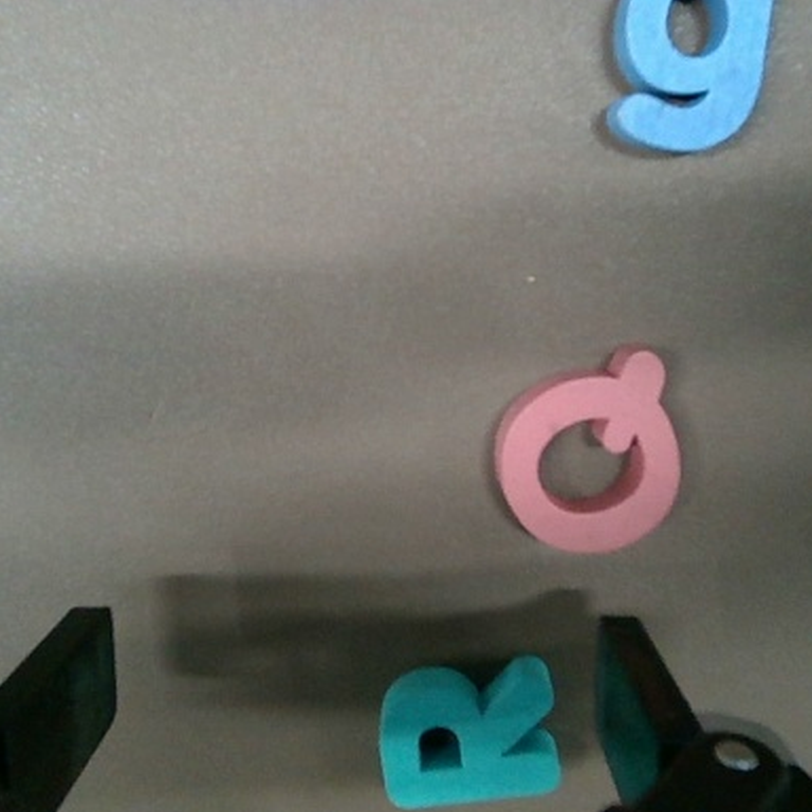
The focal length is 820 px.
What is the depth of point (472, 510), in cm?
15.5
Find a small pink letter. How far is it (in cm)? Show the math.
Location: (620, 398)
Endpoints: (560, 376), (631, 541)
Apparent size = √((631 − 560)² + (541 − 376)²) = 180 px
Physical size ≈ 3.4 cm
Distance = focal length × physical size ÷ apparent size = 820 × 3.4 ÷ 180 = 15.5 cm
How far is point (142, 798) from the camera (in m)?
0.164
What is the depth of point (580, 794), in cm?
16.5
